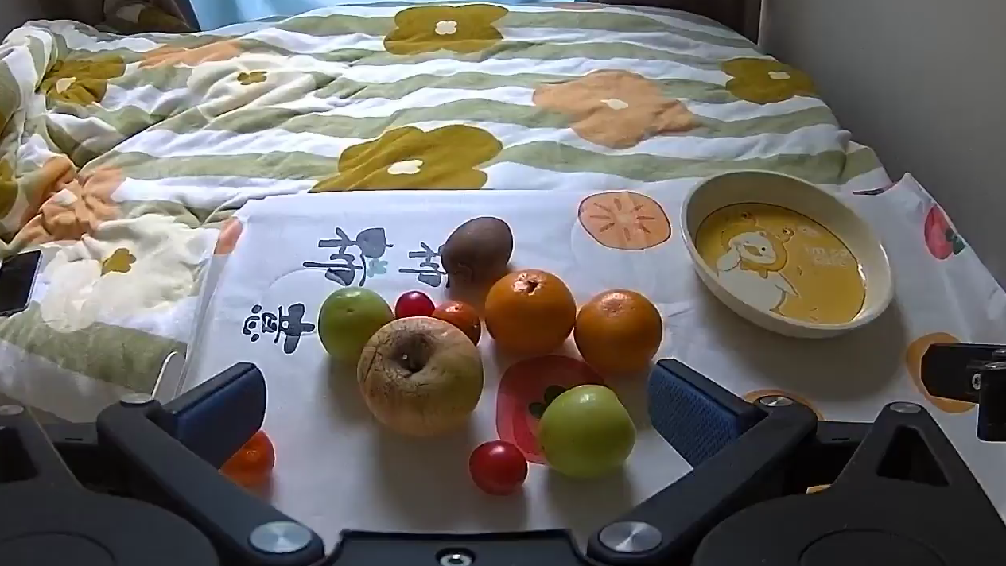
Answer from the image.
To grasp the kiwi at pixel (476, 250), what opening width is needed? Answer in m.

About 0.053 meters.

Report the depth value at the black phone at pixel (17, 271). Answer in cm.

About 72.2 centimeters.

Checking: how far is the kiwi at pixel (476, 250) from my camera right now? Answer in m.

About 0.437 meters.

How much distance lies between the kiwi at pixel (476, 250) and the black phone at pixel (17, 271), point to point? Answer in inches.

About 29.2 inches.

